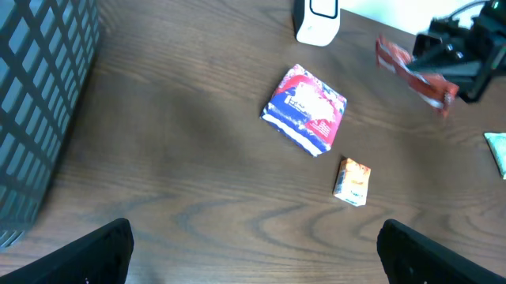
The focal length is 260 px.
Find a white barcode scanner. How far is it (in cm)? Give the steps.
Location: (317, 13)
Edge pixels: (294, 23), (339, 23)
Span in the image = 339 - 294 = 45 px
True span ≈ 9.5 cm
Distance = focal length × true span / span in the image = 260 × 9.5 / 45 = 54.9 cm
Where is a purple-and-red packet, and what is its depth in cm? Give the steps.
Location: (304, 107)
Edge pixels: (277, 89), (336, 132)
Span in the image = √((336 - 277)² + (132 - 89)²) = 73 px
True span ≈ 13.5 cm
Distance = focal length × true span / span in the image = 260 × 13.5 / 73 = 48.1 cm
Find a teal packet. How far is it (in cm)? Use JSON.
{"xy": [494, 136], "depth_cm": 73.4}
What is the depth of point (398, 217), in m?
0.515
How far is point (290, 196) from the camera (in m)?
0.445
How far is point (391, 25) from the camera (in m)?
0.722
